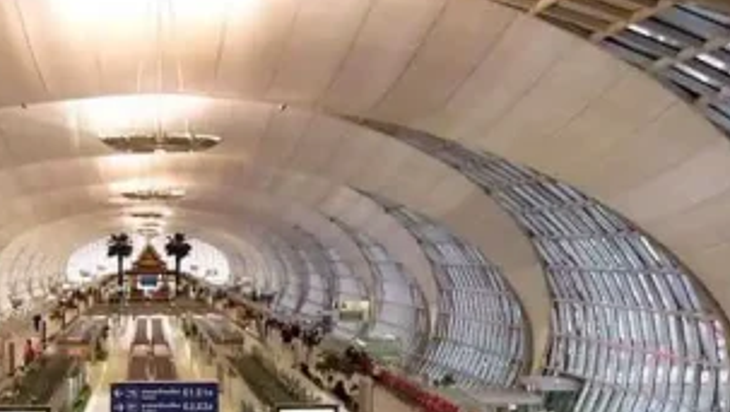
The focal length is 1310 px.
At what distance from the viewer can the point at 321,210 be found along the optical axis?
2457 inches

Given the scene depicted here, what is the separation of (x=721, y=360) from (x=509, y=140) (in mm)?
10098

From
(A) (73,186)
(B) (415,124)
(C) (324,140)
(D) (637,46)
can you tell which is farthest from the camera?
(A) (73,186)

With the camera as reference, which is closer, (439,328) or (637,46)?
(637,46)

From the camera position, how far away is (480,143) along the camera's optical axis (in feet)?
102

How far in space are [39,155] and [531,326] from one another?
1870cm

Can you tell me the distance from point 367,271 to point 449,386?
3659cm

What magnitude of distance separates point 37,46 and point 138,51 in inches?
91.4

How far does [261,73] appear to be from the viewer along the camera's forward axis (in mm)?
30160

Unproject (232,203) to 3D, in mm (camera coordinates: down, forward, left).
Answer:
(-145, 74745, 7553)

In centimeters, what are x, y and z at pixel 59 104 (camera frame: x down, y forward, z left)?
(-311, 3975, 933)

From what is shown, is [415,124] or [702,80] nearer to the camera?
[702,80]

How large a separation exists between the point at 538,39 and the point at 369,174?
62.3ft

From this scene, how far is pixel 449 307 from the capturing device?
62.9 meters

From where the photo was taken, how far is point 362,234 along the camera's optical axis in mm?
67094

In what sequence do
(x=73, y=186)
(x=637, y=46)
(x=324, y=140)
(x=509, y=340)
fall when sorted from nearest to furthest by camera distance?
(x=637, y=46) < (x=324, y=140) < (x=509, y=340) < (x=73, y=186)

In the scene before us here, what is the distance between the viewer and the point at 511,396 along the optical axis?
35713 millimetres

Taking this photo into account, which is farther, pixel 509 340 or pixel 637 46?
pixel 509 340

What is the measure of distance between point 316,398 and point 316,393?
1.90 m

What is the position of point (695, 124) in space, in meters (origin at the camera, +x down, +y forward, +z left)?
(-1.56, 26.81, -6.40)

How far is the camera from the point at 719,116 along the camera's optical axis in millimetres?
27047

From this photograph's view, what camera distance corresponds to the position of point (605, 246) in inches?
1592

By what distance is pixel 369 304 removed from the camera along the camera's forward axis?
78.1 meters
